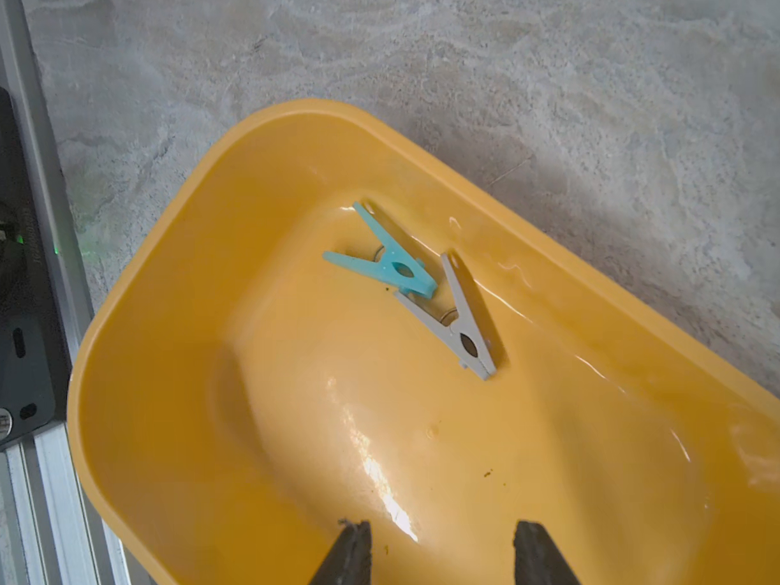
What advance is still needed to bring the fingertips level with the grey clothespin at [467, 333]? Tell me briefly.
=> 4.1 in from the fingertips.
What advance is still needed to bring the fingertips level with the teal clothespin at [395, 264]? Tell me briefly.
=> 5.0 in from the fingertips.
What advance is still needed to bring the fingertips level with the storage box at [286, 113]? Tell me briefly.
=> 4.2 in from the fingertips.
